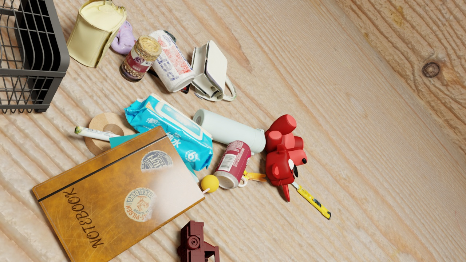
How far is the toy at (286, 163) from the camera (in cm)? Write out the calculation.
Opposite edges: (286, 114), (288, 201)
Actual span parallel to the image plane ≈ 24.1 cm
Span in the image = √((288 − 286)² + (201 − 114)²) = 87 px
Focal length ≈ 330 px
Distance from the camera = focal length × actual span ÷ span in the image = 330 × 24.1 ÷ 87 = 91.4 cm
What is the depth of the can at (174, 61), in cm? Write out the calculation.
Opposite edges: (152, 32), (187, 93)
Actual span parallel to the image plane ≈ 17.0 cm
Span in the image = √((187 − 152)² + (93 − 32)²) = 70 px
Distance from the camera = focal length × actual span ÷ span in the image = 330 × 17.0 ÷ 70 = 80.1 cm
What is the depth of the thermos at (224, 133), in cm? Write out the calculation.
Opposite edges: (192, 119), (265, 144)
Actual span parallel to the image plane ≈ 20.0 cm
Span in the image = √((265 − 192)² + (144 − 119)²) = 77 px
Distance from the camera = focal length × actual span ÷ span in the image = 330 × 20.0 ÷ 77 = 85.7 cm
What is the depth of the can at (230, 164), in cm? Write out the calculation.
Opposite edges: (241, 141), (223, 188)
Actual span parallel to the image plane ≈ 12.1 cm
Span in the image = √((241 − 223)² + (188 − 141)²) = 50 px
Distance from the camera = focal length × actual span ÷ span in the image = 330 × 12.1 ÷ 50 = 79.9 cm
